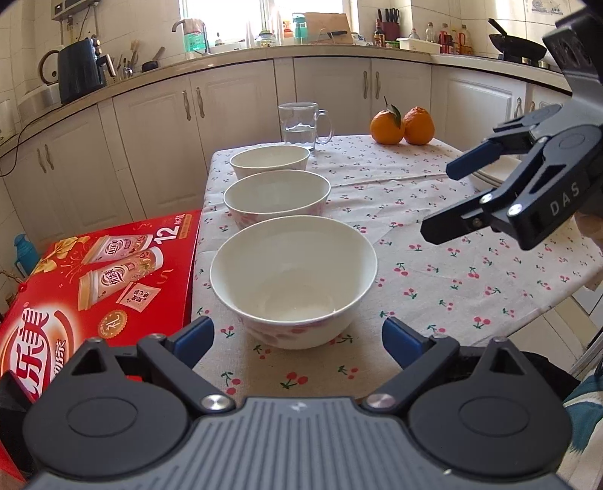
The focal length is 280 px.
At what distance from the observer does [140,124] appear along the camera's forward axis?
101.5 centimetres

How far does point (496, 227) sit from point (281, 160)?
340 mm

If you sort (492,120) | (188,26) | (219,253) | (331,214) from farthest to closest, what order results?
(188,26) → (492,120) → (331,214) → (219,253)

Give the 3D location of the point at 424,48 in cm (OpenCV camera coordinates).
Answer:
(66.1, -107.7, 107.7)

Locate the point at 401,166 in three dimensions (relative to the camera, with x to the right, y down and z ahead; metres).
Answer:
(0.184, -0.157, 0.465)

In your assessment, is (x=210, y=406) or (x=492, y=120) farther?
(x=492, y=120)

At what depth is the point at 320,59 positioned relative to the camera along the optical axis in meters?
1.041

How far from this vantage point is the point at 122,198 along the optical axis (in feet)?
3.879

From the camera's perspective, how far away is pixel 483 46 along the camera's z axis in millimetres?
1092

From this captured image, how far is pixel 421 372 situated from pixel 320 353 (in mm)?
119

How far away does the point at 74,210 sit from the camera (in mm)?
1124

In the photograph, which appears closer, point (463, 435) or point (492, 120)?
point (463, 435)

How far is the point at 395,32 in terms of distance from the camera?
128.9 cm

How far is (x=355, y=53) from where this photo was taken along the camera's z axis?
3.332ft

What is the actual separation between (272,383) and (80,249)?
1.332ft

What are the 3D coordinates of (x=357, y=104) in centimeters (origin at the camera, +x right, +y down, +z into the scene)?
(28.1, -72.2, 120.4)

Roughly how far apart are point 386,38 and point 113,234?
181.4 cm

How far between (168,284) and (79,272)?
176mm

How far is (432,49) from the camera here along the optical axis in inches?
42.71

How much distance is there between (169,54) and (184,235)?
1519 millimetres

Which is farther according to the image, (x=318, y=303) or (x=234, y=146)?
(x=234, y=146)

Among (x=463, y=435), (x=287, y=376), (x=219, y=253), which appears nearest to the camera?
(x=463, y=435)

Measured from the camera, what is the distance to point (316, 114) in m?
0.500
